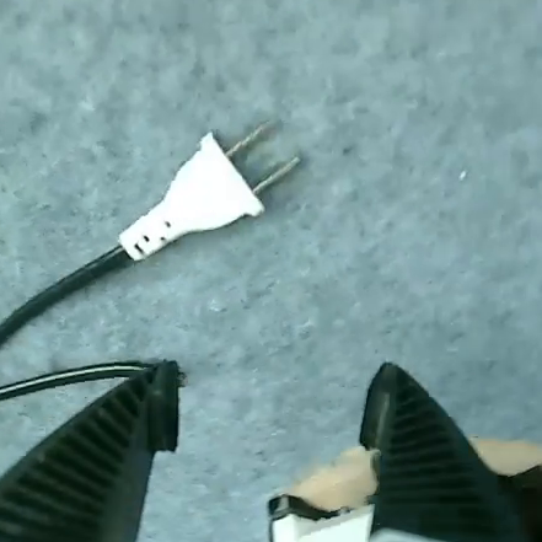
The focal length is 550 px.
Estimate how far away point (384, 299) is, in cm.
18.1
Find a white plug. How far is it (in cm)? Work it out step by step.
Pixel: (209, 196)
Endpoints: (177, 172), (234, 220)
Span in the image = sqrt((234 - 177)^2 + (220 - 172)^2) = 75 px
Actual span ≈ 2.1 cm
Depth = focal length * actual span / span in the image = 550 * 2.1 / 75 = 15.4 cm
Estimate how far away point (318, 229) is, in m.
0.166
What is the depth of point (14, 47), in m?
0.135
